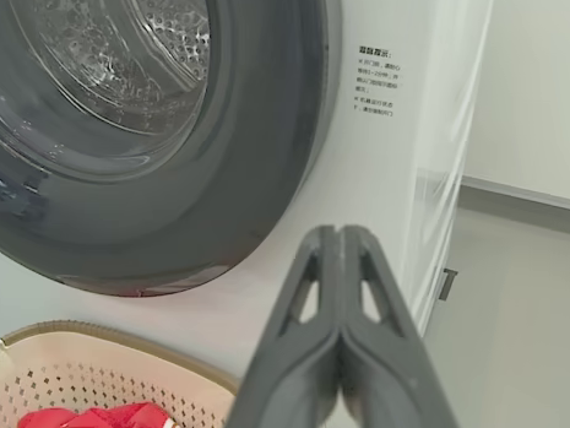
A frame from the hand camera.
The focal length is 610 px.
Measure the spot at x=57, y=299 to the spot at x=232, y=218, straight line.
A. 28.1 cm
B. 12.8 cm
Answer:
A
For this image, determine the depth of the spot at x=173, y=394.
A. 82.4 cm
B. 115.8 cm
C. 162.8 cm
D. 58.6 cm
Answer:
D
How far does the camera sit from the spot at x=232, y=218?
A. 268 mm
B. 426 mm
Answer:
B
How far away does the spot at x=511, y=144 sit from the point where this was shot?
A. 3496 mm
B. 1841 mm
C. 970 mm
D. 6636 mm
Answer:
C
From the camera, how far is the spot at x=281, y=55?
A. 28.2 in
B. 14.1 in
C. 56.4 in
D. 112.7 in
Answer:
B
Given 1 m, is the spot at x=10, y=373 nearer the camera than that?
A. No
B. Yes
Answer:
B
